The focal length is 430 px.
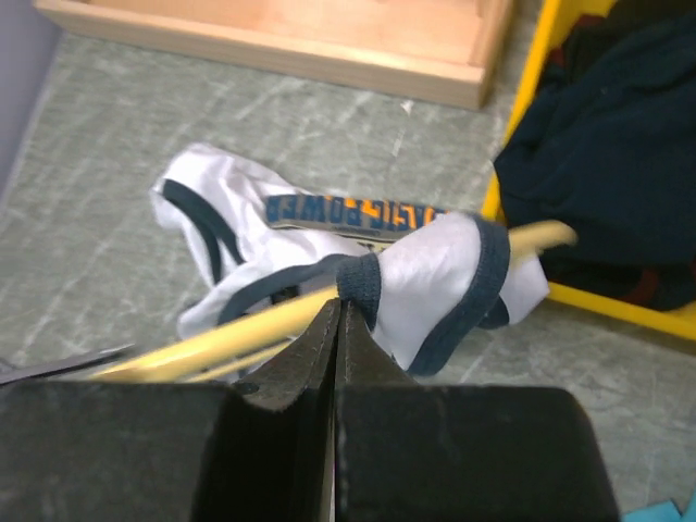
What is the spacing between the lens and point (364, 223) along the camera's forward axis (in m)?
0.386

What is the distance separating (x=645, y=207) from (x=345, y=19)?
35.9cm

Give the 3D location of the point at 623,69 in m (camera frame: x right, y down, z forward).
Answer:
(0.213, -0.151, 0.337)

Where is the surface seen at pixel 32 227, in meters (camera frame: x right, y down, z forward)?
(-0.424, -0.040, 0.553)

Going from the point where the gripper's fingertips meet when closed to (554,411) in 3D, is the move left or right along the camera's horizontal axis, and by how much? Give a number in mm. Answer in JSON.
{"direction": "right", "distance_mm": 20}

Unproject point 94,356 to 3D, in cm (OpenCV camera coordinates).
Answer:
(-30.4, 11.3, 49.1)

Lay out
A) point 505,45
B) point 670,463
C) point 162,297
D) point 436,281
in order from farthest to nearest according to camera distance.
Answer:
point 162,297 → point 505,45 → point 670,463 → point 436,281

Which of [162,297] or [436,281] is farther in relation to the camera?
[162,297]

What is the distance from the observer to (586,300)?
31.5cm

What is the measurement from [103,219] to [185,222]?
0.172 m

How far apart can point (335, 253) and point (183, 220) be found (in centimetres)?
18.9

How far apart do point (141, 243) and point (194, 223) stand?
0.433 feet

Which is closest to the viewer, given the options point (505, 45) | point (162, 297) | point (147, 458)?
point (147, 458)

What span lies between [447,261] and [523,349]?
258mm

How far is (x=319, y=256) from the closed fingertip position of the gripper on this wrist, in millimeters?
190

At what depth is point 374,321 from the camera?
150mm

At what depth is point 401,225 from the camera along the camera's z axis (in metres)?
0.382

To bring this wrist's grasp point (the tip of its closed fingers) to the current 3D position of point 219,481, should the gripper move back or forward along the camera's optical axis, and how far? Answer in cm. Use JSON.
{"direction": "back", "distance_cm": 11.5}

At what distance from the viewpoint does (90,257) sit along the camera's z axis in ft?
1.703

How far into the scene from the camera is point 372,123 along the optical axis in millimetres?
447

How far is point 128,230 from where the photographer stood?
509mm

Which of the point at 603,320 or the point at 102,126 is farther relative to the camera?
the point at 102,126

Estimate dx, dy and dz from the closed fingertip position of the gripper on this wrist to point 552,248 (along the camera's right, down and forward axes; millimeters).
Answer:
(151, -26, 167)

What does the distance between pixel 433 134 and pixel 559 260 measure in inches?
7.10

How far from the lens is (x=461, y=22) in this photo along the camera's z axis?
0.432 metres

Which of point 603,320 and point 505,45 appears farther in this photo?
point 505,45

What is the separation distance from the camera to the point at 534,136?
1.080ft
